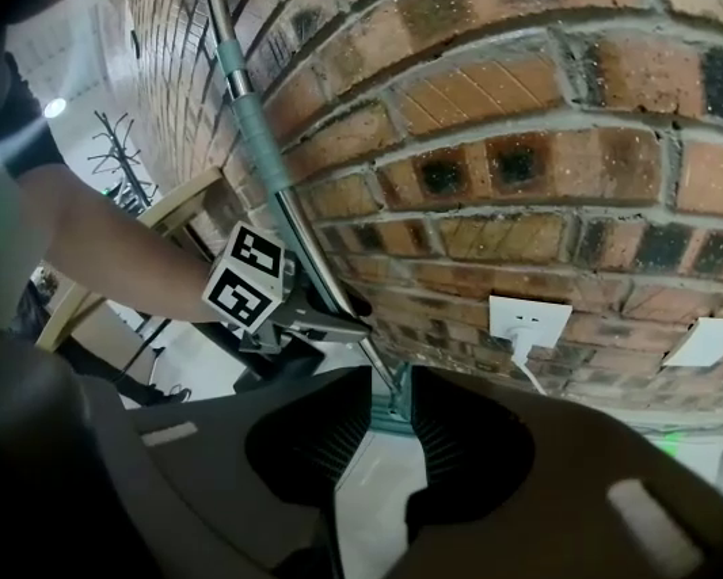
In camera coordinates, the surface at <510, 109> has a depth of 7.7 centimetres.
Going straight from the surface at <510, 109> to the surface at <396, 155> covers 9.9 centimetres.
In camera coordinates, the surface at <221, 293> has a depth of 17.5 centimetres.
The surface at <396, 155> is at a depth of 15.4 centimetres.
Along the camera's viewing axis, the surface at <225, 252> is 16.1 centimetres out.
